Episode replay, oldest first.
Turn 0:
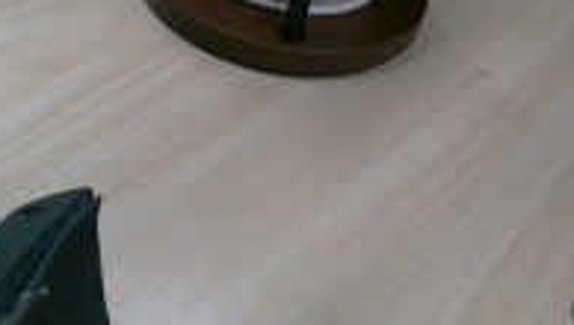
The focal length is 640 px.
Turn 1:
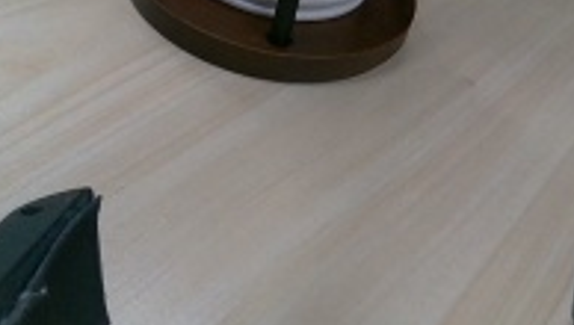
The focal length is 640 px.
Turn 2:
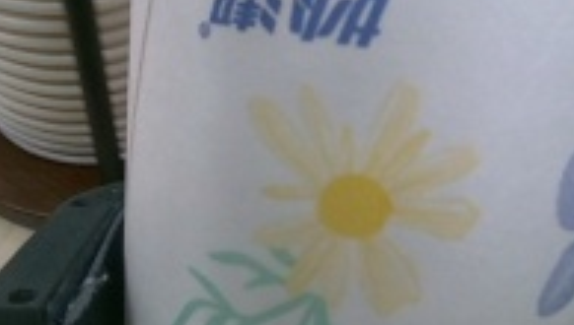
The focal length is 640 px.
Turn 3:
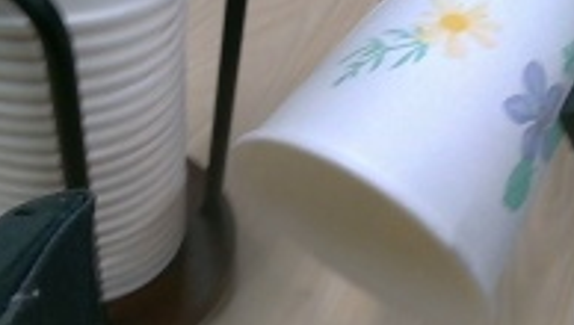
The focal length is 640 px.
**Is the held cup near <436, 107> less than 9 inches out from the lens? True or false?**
True.

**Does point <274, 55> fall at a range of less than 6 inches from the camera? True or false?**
False.

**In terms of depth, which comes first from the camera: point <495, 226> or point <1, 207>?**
point <495, 226>

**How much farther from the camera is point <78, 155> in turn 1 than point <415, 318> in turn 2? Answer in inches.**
4.5

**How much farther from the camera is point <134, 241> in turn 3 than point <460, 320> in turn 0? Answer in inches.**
1.4

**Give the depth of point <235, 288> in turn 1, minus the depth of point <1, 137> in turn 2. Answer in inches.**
-1.5

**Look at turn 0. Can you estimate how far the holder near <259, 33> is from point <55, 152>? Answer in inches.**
2.9

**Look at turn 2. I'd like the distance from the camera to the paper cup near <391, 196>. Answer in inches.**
2.1

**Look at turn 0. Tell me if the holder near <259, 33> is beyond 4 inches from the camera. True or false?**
True.

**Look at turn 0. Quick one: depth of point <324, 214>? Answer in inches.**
6.8

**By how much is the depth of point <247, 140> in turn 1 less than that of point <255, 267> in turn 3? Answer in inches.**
2.0

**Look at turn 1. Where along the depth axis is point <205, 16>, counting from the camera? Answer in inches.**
8.2

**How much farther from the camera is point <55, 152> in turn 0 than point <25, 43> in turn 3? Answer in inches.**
1.1

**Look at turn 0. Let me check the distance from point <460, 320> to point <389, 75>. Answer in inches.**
3.7

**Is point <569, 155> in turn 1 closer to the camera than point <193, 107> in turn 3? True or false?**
True.

